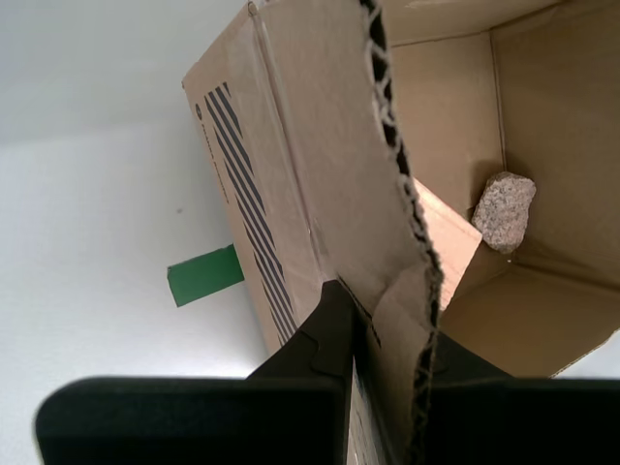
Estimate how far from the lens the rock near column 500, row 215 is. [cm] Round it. 31 centimeters
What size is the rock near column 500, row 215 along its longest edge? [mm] 61 millimeters
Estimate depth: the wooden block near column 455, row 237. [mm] 255 millimeters
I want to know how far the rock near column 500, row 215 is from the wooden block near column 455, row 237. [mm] 78 millimeters
